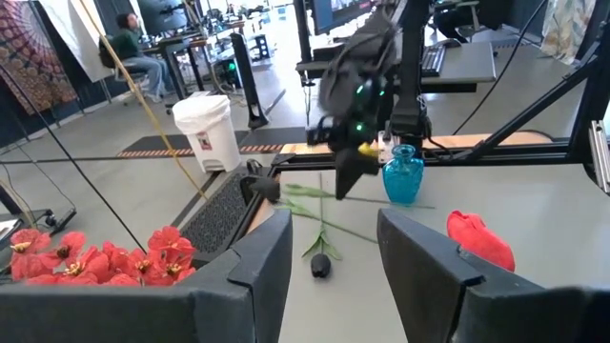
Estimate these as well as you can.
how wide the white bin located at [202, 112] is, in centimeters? ~36.7 centimeters.
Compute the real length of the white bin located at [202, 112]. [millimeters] ~615 millimeters.
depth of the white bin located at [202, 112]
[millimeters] ~2325 millimeters.
